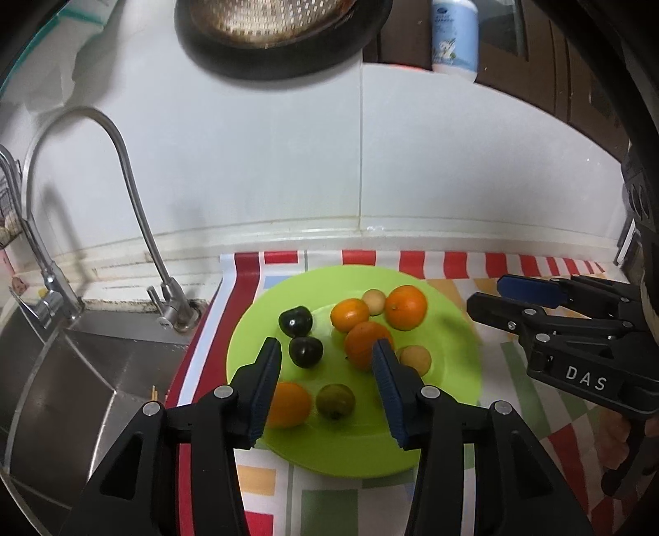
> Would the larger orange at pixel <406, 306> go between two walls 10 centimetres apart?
Yes
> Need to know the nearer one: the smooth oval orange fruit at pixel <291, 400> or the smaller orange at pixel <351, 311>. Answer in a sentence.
Comparing the smooth oval orange fruit at pixel <291, 400> and the smaller orange at pixel <351, 311>, the smaller distance from the camera belongs to the smooth oval orange fruit.
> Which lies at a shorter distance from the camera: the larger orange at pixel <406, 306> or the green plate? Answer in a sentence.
Of the green plate and the larger orange at pixel <406, 306>, the one nearer the lens is the green plate.
